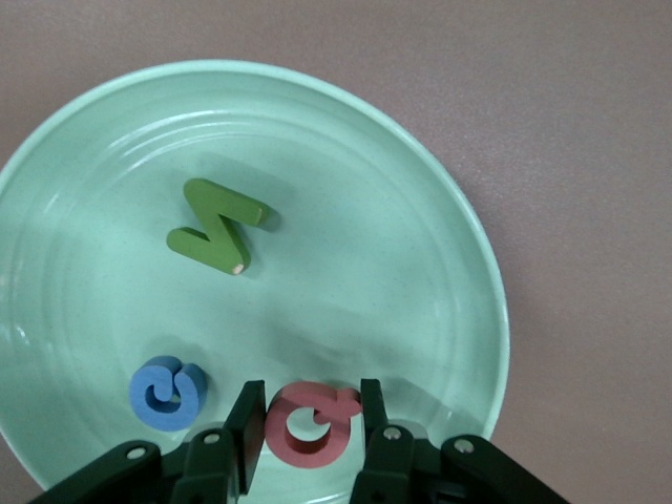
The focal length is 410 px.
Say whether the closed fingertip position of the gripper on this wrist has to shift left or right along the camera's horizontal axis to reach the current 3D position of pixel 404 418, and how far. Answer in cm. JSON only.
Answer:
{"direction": "right", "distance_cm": 3.7}

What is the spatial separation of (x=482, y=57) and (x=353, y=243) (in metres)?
0.079

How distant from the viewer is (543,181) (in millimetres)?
146

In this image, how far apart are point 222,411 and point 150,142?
11.0cm

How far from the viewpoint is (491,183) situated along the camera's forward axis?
0.148m

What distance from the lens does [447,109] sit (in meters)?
0.144

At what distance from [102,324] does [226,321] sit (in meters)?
0.052

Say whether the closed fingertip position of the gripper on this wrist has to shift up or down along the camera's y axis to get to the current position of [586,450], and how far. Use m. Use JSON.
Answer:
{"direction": "down", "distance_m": 0.021}

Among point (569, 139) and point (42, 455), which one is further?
point (42, 455)

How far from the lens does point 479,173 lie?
147mm

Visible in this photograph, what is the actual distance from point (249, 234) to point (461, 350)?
0.090 m

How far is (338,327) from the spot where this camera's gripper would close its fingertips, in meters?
0.033

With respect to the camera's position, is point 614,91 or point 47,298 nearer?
point 614,91

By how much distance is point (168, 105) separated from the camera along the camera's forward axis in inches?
5.38

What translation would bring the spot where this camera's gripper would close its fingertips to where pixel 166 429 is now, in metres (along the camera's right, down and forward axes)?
(-0.060, 0.013, 0.003)

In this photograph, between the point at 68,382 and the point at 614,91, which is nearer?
the point at 614,91

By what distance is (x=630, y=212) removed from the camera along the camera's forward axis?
0.145 m

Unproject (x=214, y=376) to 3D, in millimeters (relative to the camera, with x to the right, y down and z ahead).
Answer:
(-51, 51, 167)

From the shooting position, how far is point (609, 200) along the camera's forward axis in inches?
5.72

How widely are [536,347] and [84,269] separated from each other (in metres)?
0.181

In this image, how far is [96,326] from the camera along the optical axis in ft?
0.544

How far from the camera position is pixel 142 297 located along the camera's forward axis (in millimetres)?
163

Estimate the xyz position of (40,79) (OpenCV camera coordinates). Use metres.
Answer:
(-0.113, -0.066, 0.153)

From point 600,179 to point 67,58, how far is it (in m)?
0.201

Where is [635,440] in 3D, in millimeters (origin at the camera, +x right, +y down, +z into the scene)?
(120, 75, 162)
